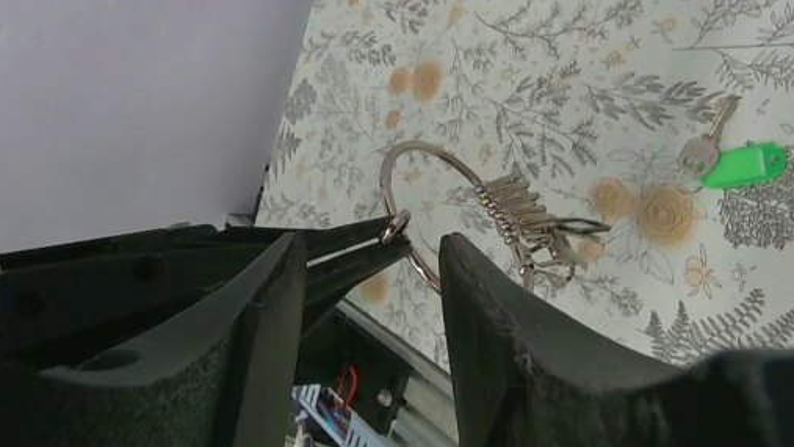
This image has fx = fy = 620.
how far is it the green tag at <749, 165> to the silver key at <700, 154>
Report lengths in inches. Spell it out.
One inch.

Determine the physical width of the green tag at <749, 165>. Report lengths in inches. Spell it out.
One inch.

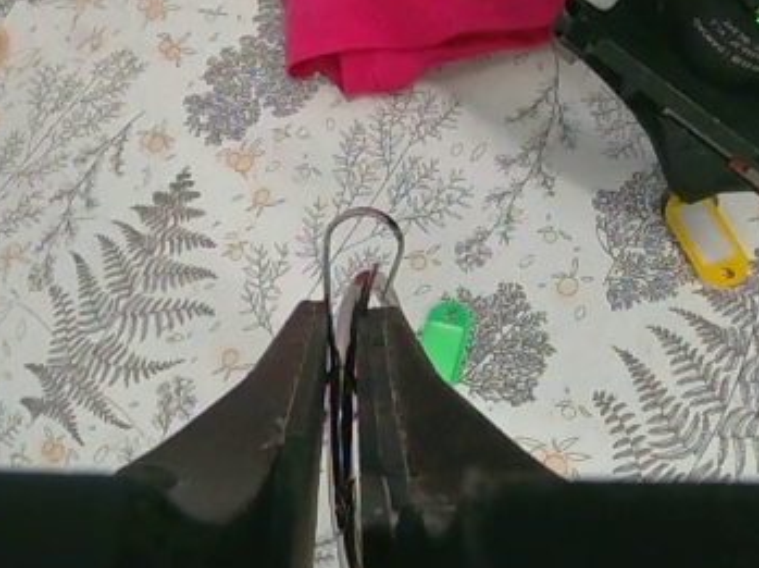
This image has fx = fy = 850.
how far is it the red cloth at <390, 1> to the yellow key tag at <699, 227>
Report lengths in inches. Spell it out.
Eight inches.

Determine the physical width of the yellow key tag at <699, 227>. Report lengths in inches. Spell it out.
One inch.

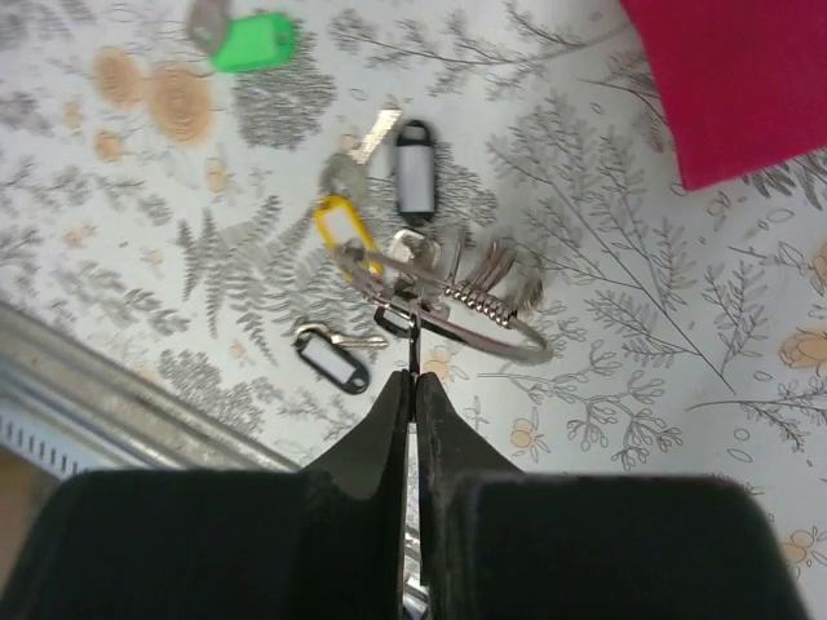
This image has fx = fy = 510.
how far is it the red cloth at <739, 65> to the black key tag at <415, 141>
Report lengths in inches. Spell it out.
Five inches.

